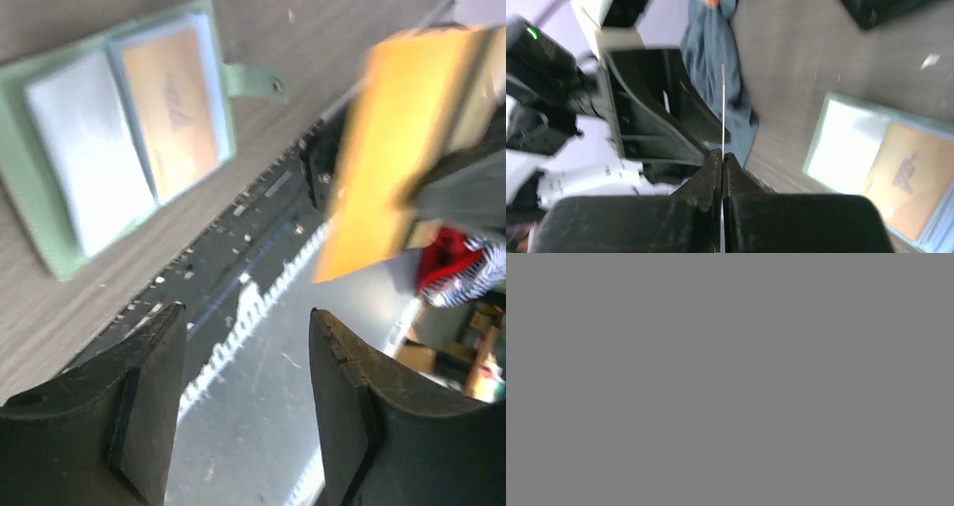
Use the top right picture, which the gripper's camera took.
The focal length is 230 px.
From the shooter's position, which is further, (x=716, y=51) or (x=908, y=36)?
(x=716, y=51)

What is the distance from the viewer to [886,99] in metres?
0.215

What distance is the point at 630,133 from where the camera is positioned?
0.204 meters

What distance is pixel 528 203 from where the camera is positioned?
0.390 m

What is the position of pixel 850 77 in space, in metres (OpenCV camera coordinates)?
(0.128, -0.052, 0.246)

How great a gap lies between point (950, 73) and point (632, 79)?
9.77 inches

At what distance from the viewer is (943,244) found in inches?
6.70

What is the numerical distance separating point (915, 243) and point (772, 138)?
20.4 cm

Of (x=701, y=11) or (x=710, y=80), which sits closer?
(x=710, y=80)

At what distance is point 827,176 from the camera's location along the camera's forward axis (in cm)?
25.9

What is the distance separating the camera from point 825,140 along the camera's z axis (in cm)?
26.6

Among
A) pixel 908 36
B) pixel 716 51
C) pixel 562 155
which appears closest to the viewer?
pixel 908 36

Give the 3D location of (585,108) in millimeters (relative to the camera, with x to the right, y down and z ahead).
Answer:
(-153, -19, 244)

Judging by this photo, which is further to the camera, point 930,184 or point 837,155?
point 837,155

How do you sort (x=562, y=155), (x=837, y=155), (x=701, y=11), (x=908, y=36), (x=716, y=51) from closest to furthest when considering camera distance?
(x=908, y=36), (x=837, y=155), (x=716, y=51), (x=701, y=11), (x=562, y=155)

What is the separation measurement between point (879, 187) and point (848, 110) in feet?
0.267

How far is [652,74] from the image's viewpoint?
234 mm

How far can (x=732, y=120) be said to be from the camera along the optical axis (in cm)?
42.4

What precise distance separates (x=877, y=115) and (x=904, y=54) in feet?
0.185

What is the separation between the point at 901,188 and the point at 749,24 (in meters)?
0.335

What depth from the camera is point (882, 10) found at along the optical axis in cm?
19.1

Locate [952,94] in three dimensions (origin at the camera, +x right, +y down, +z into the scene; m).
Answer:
(0.168, -0.024, 0.175)

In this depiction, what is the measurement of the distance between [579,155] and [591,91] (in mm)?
546
